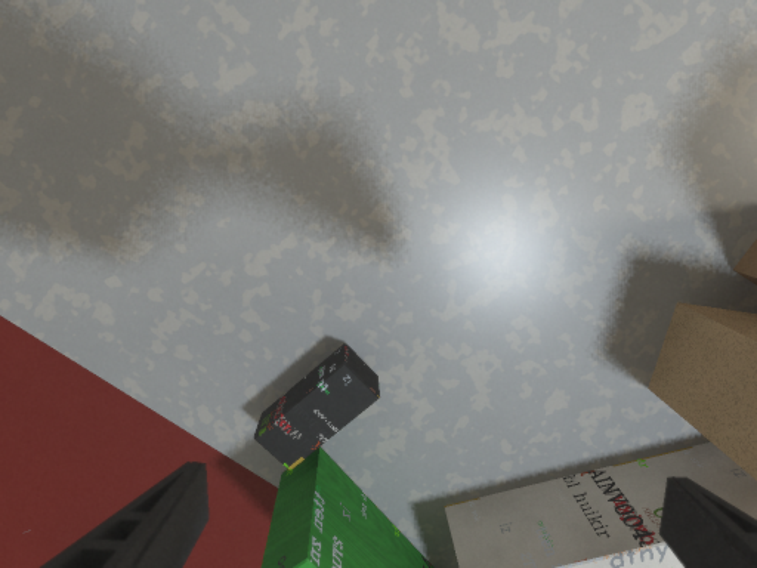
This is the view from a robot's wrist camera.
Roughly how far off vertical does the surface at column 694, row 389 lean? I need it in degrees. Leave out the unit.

0

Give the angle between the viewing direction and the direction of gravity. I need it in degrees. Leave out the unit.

16

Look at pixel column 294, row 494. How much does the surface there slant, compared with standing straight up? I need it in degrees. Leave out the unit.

0

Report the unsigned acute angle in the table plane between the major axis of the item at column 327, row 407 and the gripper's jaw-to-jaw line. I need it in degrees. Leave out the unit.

42

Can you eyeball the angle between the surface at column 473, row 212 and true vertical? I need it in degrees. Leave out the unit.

90

